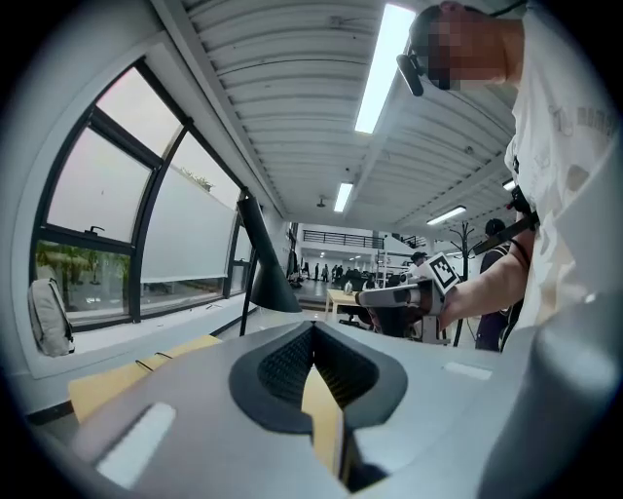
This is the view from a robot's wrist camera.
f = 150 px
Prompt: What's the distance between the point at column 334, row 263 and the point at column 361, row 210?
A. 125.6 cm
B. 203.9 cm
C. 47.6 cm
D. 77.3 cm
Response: B

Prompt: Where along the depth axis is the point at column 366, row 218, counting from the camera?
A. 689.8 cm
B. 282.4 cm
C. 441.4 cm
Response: C

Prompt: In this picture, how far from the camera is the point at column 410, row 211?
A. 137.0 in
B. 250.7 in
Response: A

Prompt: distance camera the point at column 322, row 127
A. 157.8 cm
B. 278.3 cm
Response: A

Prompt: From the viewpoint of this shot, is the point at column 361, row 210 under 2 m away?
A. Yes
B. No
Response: B

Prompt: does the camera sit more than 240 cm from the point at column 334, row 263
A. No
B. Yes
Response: B

